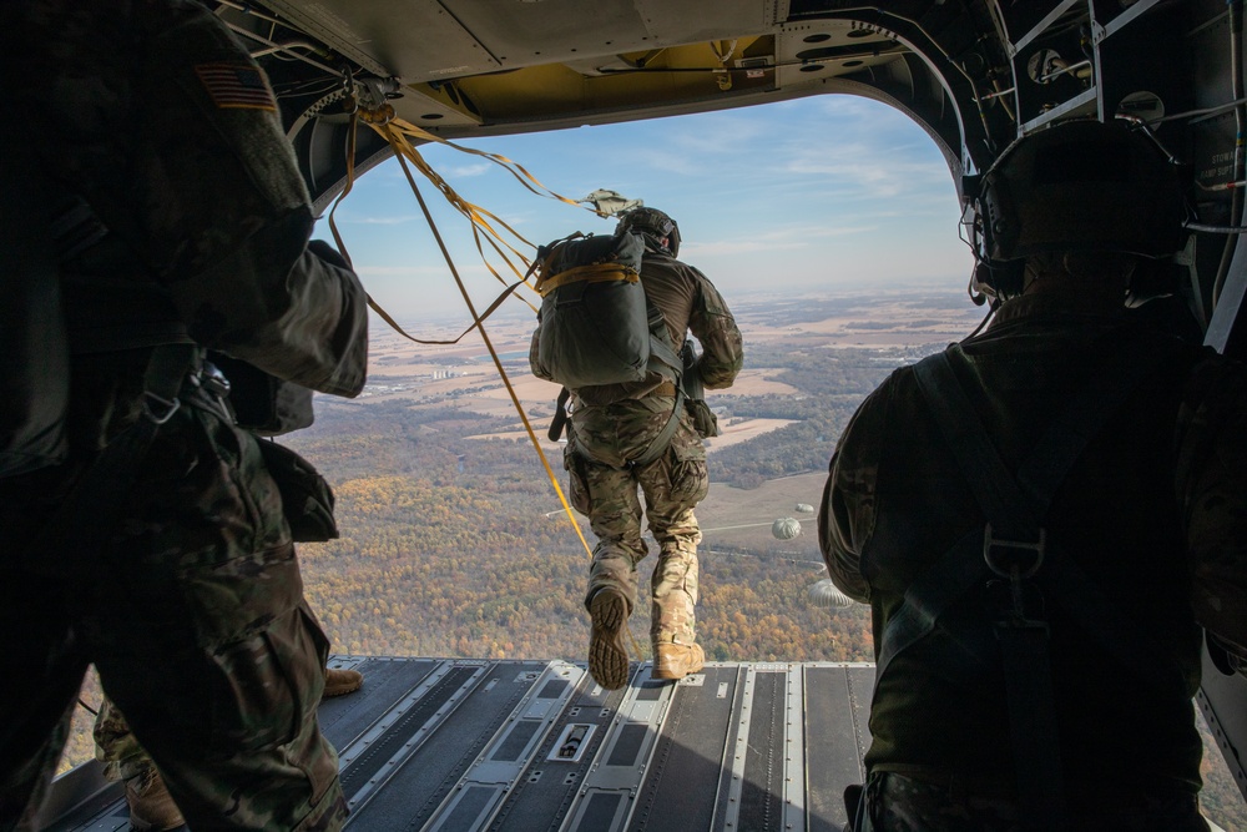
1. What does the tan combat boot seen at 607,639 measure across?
0.10m
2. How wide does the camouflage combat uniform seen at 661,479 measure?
0.47m
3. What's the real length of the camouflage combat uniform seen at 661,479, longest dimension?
1.32m
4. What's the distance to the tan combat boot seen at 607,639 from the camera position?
2.66m
